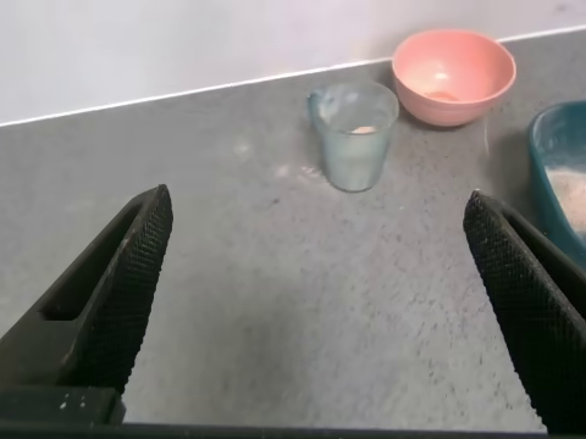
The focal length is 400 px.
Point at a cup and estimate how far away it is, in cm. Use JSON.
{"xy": [354, 107], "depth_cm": 45.0}
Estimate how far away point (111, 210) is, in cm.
50.7
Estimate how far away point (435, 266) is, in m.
0.42
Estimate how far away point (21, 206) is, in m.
0.53
